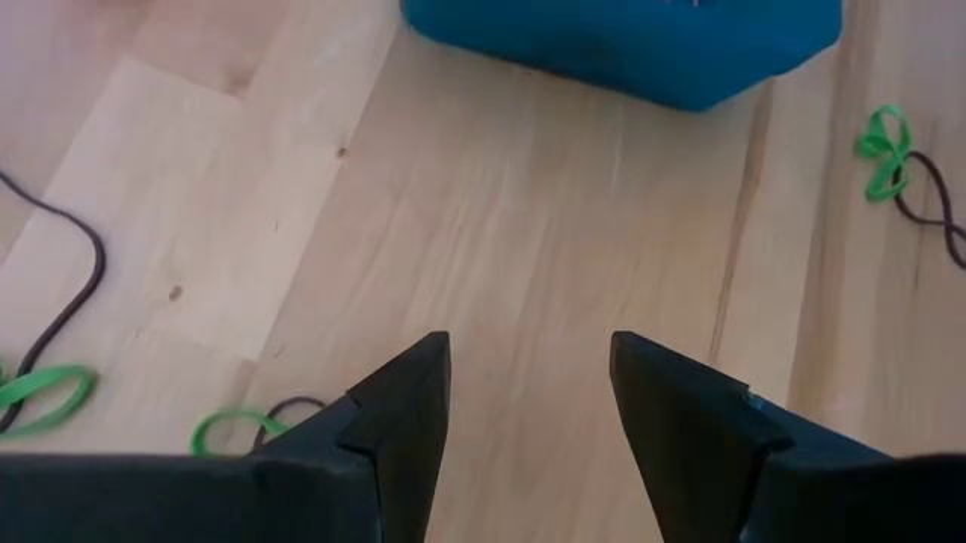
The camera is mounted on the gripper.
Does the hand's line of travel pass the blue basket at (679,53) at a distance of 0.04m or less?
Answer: no
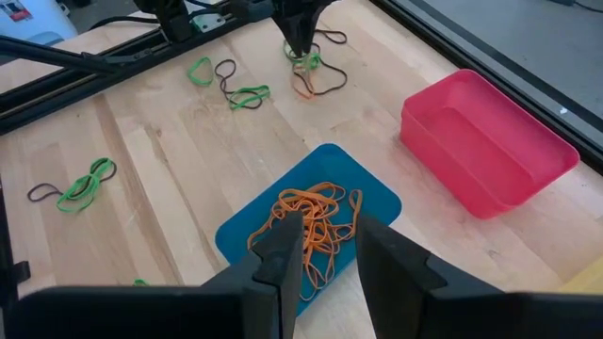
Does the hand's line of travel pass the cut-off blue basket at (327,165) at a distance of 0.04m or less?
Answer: no
